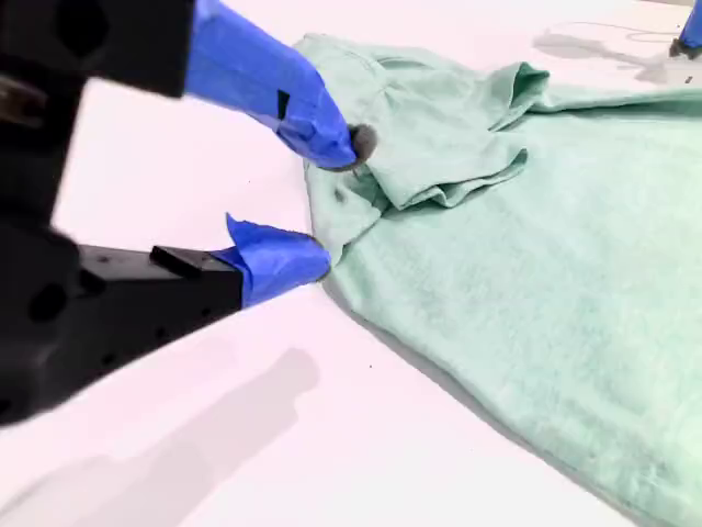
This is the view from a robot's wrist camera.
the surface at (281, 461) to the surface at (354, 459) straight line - 1.8 centimetres
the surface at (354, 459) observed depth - 12.0 centimetres
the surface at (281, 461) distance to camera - 12.0 centimetres
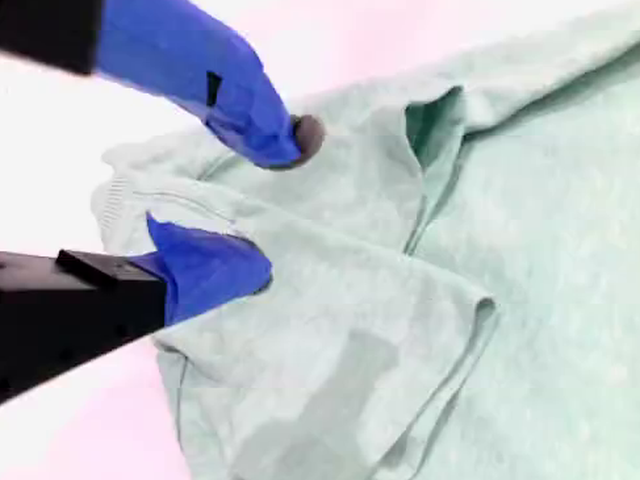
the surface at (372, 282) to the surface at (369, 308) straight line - 0.9 centimetres
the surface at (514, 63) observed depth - 18.2 centimetres
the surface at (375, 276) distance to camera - 16.6 centimetres
